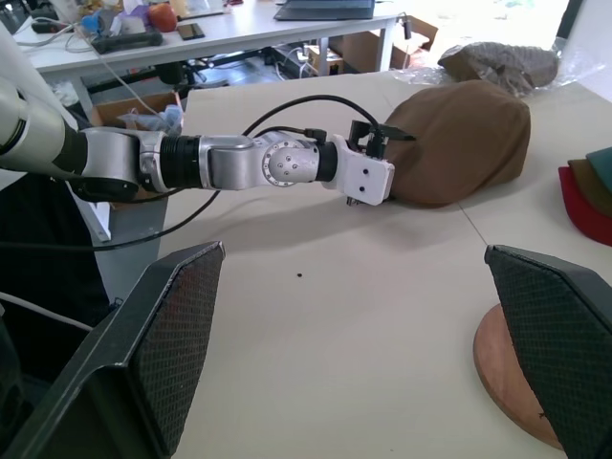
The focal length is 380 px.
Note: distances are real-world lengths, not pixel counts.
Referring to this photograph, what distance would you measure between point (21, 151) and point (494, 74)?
728 millimetres

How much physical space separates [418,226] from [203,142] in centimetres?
27.4

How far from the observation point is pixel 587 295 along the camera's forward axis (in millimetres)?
67

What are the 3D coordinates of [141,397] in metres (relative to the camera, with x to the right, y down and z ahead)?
(-0.025, 0.027, 0.059)

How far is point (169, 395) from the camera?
6.8 centimetres

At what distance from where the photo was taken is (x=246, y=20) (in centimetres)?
124.2

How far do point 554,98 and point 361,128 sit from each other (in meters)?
0.481

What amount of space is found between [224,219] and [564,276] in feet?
1.448

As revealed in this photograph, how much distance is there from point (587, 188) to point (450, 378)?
318 mm

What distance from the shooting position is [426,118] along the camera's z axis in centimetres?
49.6

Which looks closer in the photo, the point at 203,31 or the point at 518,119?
the point at 518,119

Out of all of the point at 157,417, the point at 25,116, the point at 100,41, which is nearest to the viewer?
the point at 157,417

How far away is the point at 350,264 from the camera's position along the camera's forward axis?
427 mm

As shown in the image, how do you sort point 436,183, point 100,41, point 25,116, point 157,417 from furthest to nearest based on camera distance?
1. point 100,41
2. point 436,183
3. point 25,116
4. point 157,417

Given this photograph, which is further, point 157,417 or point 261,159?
point 261,159

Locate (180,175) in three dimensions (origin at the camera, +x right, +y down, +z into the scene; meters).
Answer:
(-0.128, -0.057, 0.398)

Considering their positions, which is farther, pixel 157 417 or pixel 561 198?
pixel 561 198

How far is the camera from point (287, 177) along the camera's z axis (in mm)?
418

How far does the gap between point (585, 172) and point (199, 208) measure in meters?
0.503

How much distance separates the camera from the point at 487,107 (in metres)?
0.485

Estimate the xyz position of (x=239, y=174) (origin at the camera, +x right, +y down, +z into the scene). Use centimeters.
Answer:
(-6.5, -5.8, 39.8)

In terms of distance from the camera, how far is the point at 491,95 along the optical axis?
0.496m

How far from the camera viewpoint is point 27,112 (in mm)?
302
